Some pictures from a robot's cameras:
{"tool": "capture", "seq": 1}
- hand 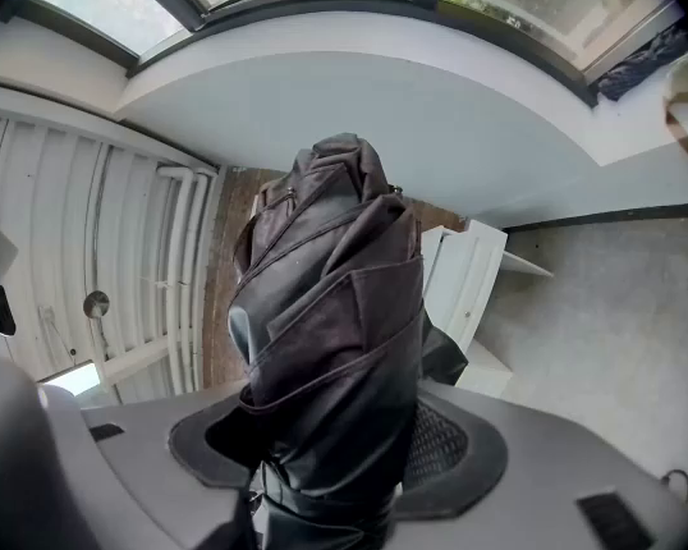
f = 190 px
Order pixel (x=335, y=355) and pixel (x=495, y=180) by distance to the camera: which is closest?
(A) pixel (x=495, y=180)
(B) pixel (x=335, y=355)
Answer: B
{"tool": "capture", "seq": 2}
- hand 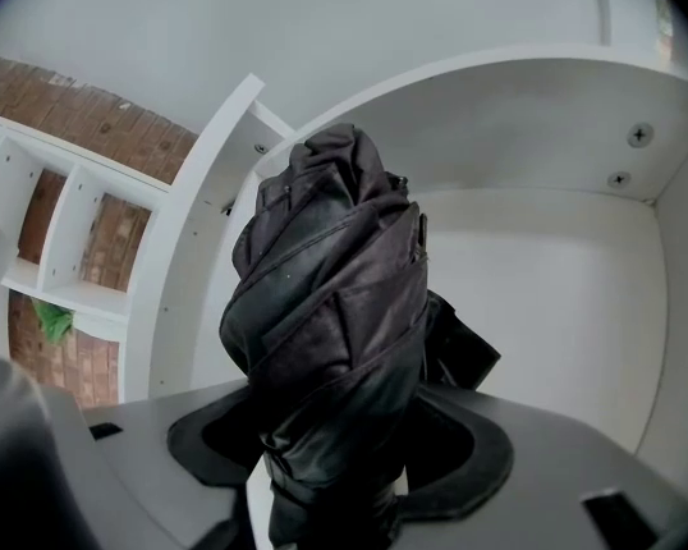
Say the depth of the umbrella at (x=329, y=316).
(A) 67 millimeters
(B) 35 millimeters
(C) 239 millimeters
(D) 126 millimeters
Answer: A
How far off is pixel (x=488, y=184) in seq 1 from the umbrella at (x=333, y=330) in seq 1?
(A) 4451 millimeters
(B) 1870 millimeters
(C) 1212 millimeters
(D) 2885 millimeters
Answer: C
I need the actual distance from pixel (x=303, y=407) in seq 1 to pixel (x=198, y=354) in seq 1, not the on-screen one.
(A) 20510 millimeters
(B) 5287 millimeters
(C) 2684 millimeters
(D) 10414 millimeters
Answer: C
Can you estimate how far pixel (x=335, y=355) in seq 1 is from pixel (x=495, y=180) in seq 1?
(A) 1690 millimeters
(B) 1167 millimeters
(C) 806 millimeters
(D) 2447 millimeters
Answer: B
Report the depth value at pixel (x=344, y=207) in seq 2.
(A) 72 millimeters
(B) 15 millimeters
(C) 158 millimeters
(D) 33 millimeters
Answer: A
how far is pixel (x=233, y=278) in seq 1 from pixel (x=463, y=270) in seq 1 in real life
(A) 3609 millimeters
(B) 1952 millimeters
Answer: B
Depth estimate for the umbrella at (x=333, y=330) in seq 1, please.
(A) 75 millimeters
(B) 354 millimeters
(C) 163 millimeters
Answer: A
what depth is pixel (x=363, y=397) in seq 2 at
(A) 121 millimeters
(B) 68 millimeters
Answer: B
